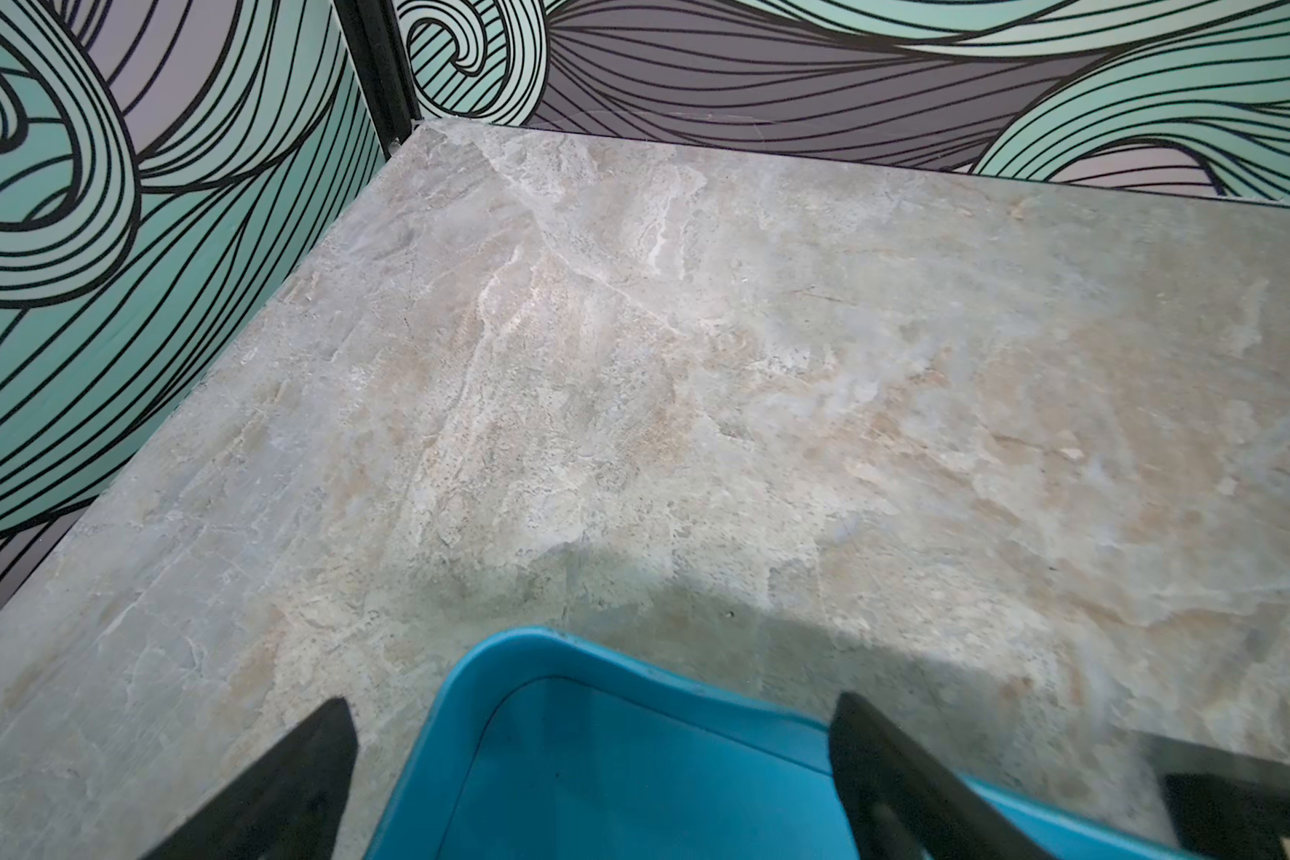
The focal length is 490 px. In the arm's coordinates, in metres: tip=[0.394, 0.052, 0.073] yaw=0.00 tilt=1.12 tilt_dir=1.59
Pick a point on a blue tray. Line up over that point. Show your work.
Blue tray: pixel (575, 752)
Going straight down, the gripper lands at: (594, 761)
Error right in the picture: about -0.006 m
Error up in the picture: about 0.002 m
Picture right, in the arm's axes = (cos(yaw), sin(yaw)) = (cos(0.00), sin(0.00)) = (1.000, 0.000)
Picture up, in the arm's axes = (-sin(yaw), cos(yaw)) = (0.000, 1.000)
Move = error right * picture right + error up * picture up = -0.006 * (1.000, 0.000) + 0.002 * (0.000, 1.000) = (-0.006, 0.002) m
New position = tip + move = (0.394, 0.052) + (-0.006, 0.002) = (0.388, 0.054) m
Length of the move = sqrt((-0.006)^2 + 0.002^2) = 0.006 m
Lined up before the move (within 0.02 m)? 0.006 < 0.02, so yes
